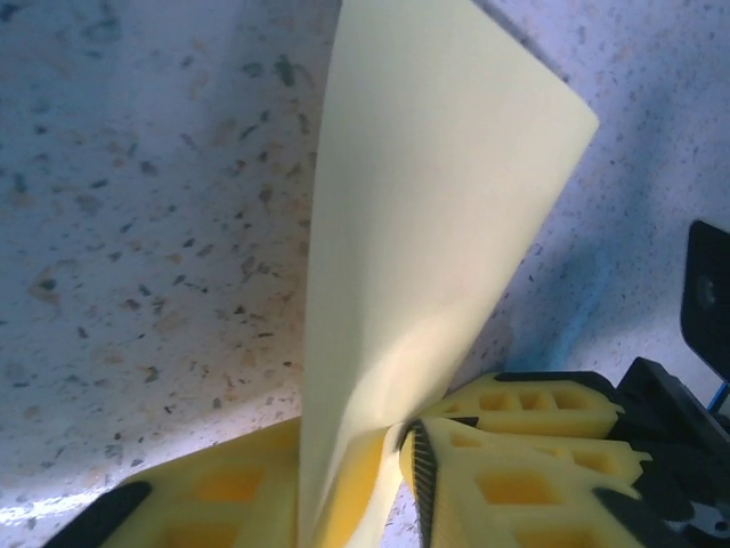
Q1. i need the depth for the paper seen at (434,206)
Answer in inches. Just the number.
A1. 4.0

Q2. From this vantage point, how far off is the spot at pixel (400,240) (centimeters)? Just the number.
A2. 9.9

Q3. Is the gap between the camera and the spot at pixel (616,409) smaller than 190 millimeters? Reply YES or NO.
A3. YES

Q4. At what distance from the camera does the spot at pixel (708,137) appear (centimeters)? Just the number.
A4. 18.9

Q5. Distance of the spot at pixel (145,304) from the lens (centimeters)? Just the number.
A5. 7.8

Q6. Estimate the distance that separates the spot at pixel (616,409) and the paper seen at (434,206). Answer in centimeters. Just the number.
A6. 9.0

